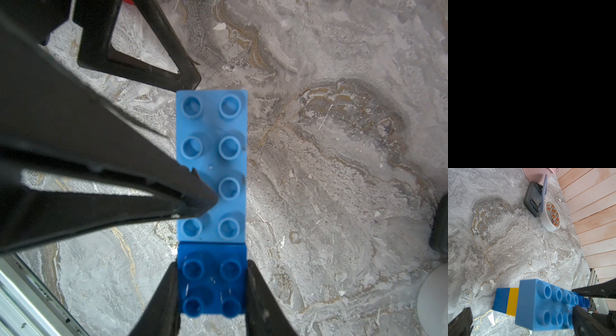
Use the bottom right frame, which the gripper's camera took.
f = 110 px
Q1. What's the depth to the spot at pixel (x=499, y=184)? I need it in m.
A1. 0.226m from the camera.

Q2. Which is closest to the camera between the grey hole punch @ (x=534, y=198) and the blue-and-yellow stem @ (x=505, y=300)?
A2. Looks like the blue-and-yellow stem.

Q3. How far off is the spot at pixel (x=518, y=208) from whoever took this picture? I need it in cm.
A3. Its depth is about 25.6cm.

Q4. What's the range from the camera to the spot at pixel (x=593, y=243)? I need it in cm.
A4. Looks like 60.3cm.

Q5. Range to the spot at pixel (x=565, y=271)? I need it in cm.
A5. It's roughly 37.4cm from the lens.

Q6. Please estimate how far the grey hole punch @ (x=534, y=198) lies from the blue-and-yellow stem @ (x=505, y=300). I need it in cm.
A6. It's about 25.9cm.

